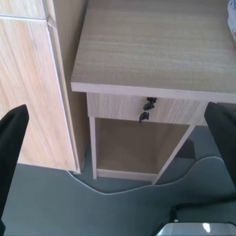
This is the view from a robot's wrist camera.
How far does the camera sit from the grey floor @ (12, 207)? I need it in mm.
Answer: 948mm.
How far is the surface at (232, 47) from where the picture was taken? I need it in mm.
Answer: 549mm.
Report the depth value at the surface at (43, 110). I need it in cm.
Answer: 60.9cm.
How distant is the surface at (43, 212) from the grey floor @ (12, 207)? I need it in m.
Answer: 0.142m.
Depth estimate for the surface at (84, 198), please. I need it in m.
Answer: 1.000m.
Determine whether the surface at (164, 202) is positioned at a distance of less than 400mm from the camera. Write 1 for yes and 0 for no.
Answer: 0
